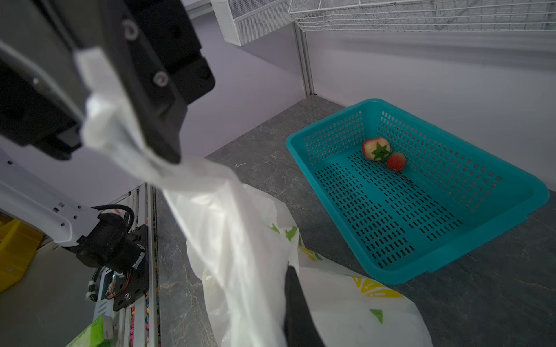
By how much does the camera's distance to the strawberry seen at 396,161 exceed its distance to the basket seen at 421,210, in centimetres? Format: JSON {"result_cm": 6.0}
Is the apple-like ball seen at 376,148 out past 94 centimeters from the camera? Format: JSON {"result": false}
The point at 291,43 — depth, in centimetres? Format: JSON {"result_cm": 75.2}
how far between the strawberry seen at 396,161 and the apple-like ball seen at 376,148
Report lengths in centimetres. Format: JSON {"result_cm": 5.0}
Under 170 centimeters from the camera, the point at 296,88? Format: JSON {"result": true}
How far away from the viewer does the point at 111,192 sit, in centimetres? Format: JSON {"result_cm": 67.8}
